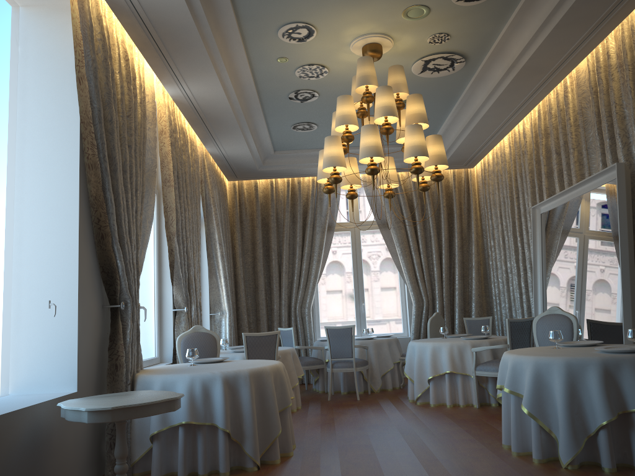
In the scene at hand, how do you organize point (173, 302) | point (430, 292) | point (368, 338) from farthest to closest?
point (430, 292) > point (368, 338) > point (173, 302)

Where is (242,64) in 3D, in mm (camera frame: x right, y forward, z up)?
(-888, 6534, 2067)

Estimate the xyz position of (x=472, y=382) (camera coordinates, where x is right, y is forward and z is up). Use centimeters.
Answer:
(201, 712, -187)

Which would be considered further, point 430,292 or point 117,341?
point 430,292

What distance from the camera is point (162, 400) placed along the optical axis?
11.9ft

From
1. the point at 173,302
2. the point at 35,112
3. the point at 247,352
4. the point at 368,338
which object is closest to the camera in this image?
the point at 35,112

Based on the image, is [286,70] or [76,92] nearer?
[76,92]

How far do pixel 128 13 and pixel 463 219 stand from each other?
792cm

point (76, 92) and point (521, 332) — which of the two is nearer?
point (76, 92)

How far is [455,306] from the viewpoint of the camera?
1065 centimetres

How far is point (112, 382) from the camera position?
15.4ft

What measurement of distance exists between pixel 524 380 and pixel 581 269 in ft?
7.60

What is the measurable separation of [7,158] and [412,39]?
434cm

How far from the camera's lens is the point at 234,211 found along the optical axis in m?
11.0

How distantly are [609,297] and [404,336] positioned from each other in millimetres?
5641

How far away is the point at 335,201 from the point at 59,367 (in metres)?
7.43

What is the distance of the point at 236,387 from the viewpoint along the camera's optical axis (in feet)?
15.5

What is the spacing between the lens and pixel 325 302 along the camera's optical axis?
17.6m

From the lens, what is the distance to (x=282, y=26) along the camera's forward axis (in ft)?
19.2

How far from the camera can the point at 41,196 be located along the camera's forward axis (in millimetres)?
4543

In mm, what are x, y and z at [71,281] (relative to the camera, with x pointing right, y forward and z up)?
(-1989, 4437, -353)

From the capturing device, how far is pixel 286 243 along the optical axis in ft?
35.6

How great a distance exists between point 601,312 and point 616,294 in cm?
37
